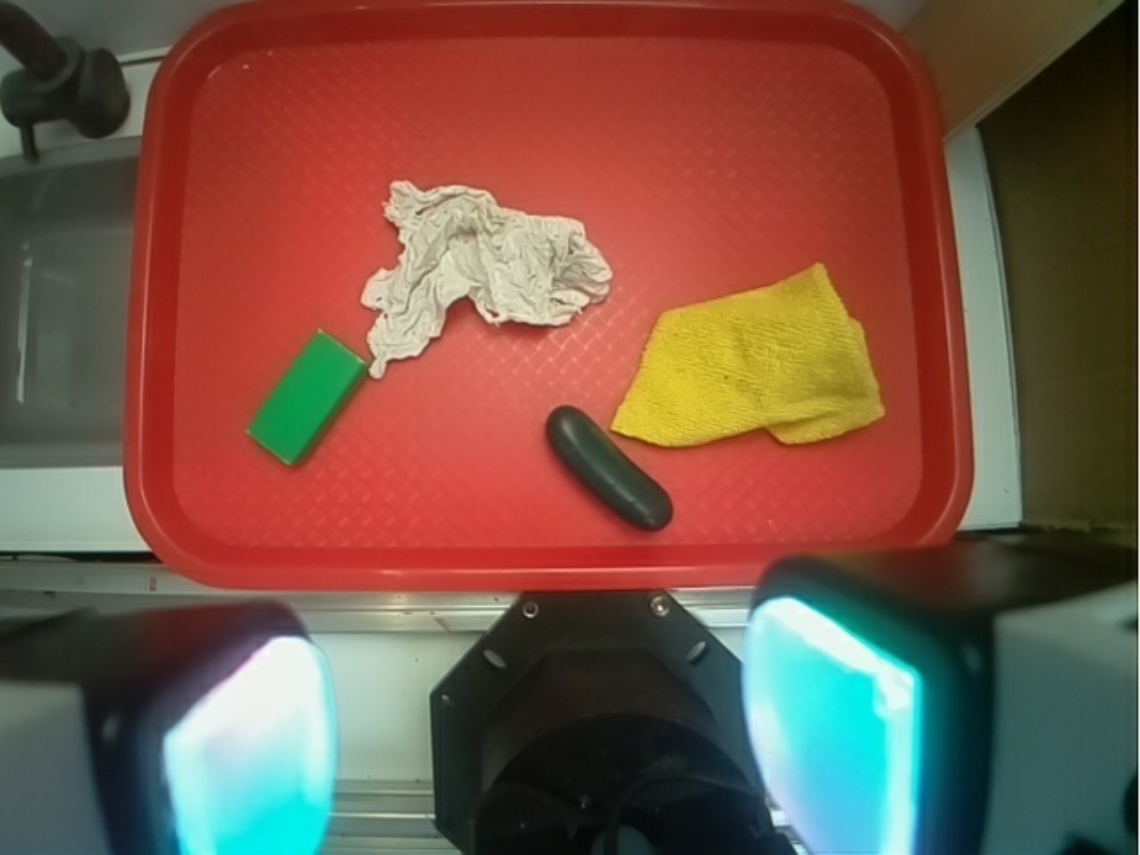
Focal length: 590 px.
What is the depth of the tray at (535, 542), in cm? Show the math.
Real size ≈ 40.2 cm
Edges: (132, 295), (959, 295)
Size in pixels = 959 - 132 = 827 px
Depth = focal length · real size / size in pixels = 590 · 40.2 / 827 = 28.7 cm
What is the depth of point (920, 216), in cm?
29.0
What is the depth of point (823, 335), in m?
0.249
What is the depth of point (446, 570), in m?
0.260
